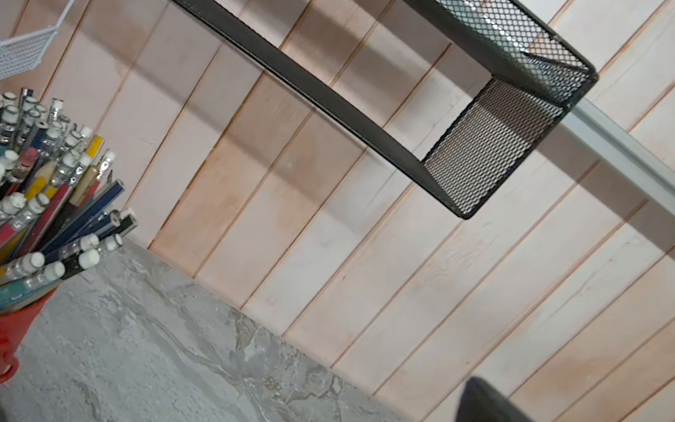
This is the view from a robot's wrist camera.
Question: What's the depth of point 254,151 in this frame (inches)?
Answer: Approximately 19.2in.

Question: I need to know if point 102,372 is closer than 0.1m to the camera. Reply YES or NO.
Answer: NO.

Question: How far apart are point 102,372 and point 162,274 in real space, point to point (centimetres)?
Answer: Approximately 13.5cm.

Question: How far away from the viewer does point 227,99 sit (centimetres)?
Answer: Approximately 45.8cm.

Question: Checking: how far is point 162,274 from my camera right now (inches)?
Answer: Approximately 18.5in.

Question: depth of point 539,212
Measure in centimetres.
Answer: Approximately 57.3cm.

